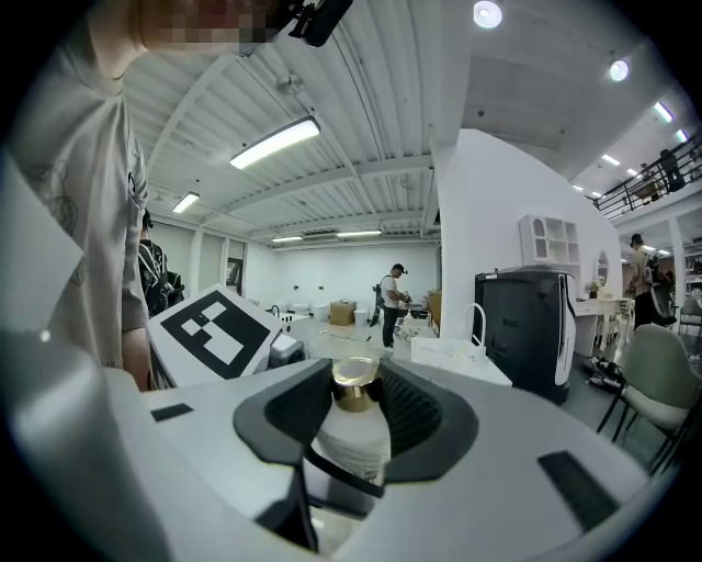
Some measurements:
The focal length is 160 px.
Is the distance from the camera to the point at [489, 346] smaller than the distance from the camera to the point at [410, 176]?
Yep

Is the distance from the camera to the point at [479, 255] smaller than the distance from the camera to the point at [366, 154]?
Yep

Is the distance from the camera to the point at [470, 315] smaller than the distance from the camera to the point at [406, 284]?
Yep

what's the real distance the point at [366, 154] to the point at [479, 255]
5.7 ft

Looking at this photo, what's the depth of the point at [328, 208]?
10.9 ft

